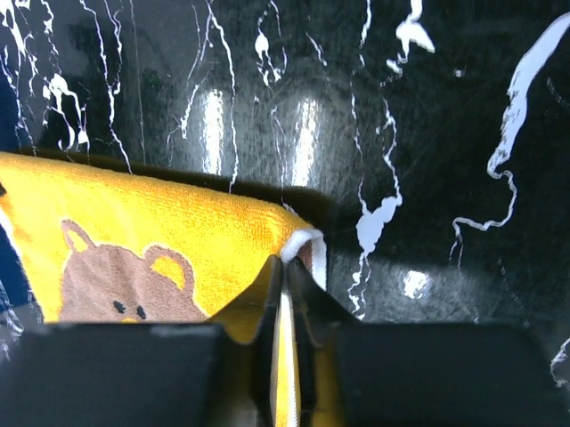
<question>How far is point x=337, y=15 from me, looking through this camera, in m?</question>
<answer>0.12 m</answer>
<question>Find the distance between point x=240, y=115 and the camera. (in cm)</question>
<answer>15 cm</answer>
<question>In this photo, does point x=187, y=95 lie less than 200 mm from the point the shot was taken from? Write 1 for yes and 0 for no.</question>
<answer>1</answer>
